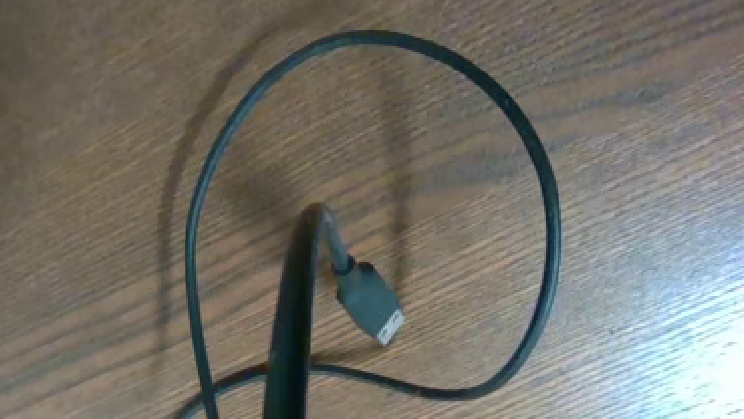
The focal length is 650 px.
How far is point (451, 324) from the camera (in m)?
0.23
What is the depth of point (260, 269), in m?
0.24
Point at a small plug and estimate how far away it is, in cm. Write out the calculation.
Pixel: (370, 300)
Opposite edges: (346, 272), (394, 332)
Apparent size = √((394 − 346)² + (332 − 272)²) = 77 px
Actual size ≈ 2.8 cm
Distance = focal length × actual size ÷ apparent size = 650 × 2.8 ÷ 77 = 23.6 cm
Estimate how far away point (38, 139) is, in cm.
24.7
